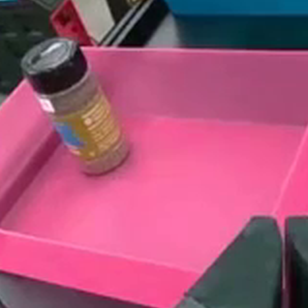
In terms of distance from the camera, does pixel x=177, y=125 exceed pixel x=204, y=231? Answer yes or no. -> Yes.
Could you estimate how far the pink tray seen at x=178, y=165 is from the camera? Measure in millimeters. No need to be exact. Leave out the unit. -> 482
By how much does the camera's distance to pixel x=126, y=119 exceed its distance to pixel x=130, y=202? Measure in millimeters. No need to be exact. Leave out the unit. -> 75
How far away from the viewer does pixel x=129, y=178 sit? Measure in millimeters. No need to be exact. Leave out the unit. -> 490
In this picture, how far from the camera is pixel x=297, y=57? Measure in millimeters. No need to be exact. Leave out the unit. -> 419
